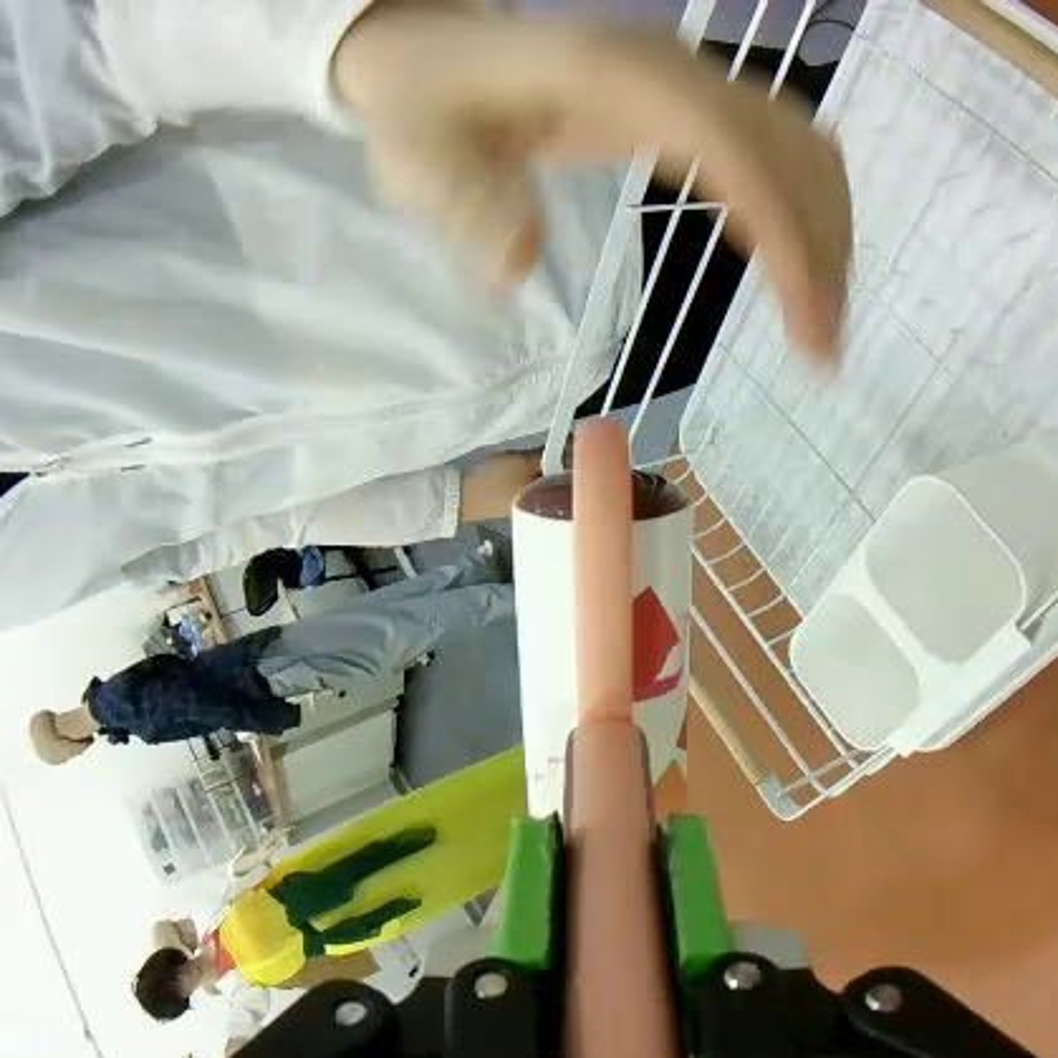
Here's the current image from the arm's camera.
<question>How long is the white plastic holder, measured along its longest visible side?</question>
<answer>It comes to about 7.0 inches.</answer>
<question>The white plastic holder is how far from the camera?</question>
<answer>It's 14.8 inches away.</answer>
